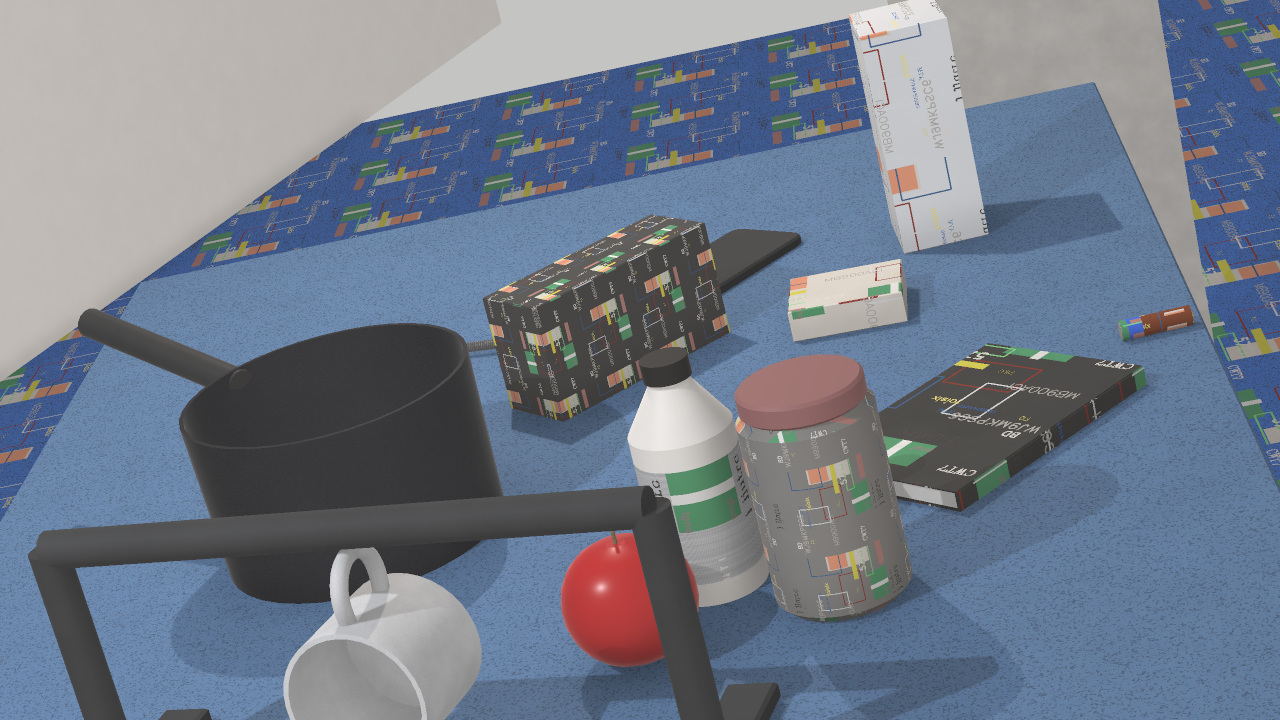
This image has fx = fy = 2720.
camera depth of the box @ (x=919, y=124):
6.9 feet
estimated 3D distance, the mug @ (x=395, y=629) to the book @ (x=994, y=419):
1.6 feet
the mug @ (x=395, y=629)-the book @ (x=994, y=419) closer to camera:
the mug
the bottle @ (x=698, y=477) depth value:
5.3 feet
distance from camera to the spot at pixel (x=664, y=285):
6.6 feet
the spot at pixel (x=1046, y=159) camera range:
7.5 feet
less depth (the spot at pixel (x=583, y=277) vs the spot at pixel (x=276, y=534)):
the spot at pixel (x=276, y=534)
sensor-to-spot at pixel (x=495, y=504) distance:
4.7 feet
